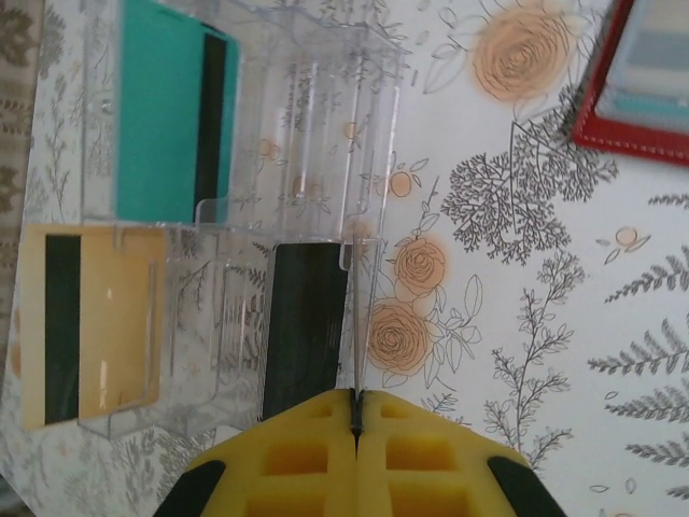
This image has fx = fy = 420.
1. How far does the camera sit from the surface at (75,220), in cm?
35.4 centimeters
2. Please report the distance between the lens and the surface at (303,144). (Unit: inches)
9.5 inches
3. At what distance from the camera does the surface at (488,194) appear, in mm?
196 millimeters
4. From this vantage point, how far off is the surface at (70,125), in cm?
34.9 centimeters
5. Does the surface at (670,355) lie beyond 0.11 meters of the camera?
yes
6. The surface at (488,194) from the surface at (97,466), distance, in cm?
39.8 centimeters
